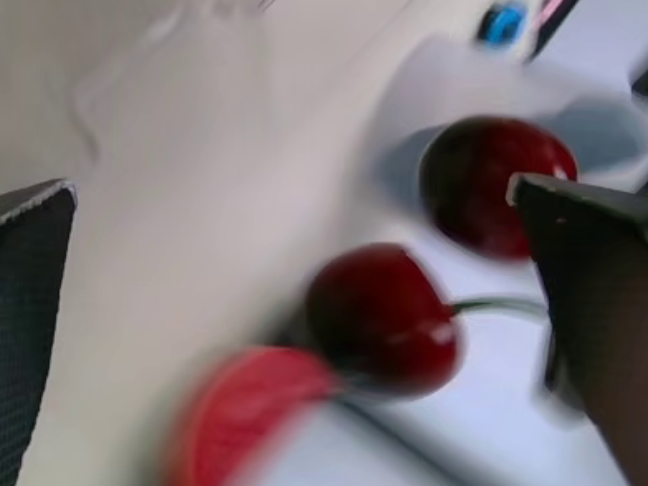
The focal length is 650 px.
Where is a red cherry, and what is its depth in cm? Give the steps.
Position in the image: (471, 161)
Edges: (455, 241), (526, 123)
Apparent size = sqrt((526 - 455)^2 + (241 - 123)^2) = 138 px
Actual size ≈ 2.5 cm
Distance from the camera = focal length * actual size / apparent size = 650 * 2.5 / 138 = 11.8 cm
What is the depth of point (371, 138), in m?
0.497
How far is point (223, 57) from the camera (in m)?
0.293
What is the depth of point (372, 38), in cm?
42.6
